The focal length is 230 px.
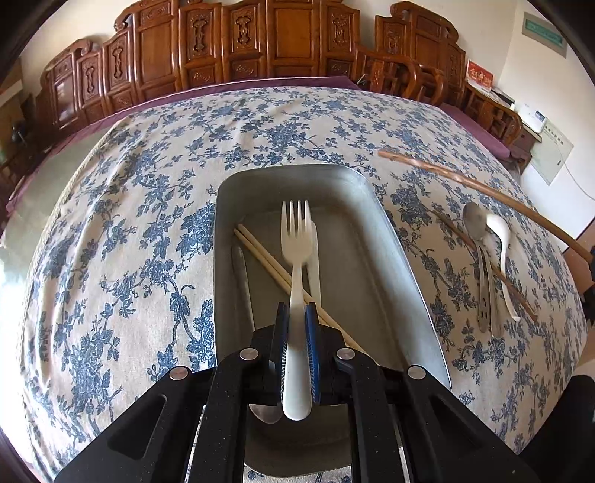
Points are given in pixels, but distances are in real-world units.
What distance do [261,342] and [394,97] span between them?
0.720m

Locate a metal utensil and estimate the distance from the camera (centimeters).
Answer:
[242,282], 18.1 centimeters

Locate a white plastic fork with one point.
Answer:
(296, 238)

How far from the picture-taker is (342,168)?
18.7 centimetres

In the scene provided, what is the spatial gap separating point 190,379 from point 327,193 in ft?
0.616

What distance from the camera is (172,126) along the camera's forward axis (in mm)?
344

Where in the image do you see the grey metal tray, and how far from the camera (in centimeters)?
[394,260], 15.2 centimeters

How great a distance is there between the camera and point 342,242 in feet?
0.684

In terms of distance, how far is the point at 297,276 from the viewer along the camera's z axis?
5.88 inches

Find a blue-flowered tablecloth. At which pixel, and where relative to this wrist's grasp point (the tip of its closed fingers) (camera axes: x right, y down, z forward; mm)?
(130, 223), offset (-192, -69, 81)

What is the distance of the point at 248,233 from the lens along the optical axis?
20.3cm

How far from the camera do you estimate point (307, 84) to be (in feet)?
2.673

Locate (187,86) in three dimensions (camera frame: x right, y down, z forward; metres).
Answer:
(-0.559, -0.852, 0.842)

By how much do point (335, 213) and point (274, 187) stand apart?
0.068 m

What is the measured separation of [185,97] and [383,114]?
0.857m

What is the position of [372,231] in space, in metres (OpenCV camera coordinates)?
(0.063, -0.018, 0.186)

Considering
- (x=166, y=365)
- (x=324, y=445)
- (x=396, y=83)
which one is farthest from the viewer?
(x=396, y=83)

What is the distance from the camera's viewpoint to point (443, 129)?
0.423 metres

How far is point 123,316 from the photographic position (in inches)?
6.11

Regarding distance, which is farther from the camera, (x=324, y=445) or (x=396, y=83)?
(x=396, y=83)

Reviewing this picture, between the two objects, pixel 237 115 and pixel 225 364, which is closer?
pixel 225 364
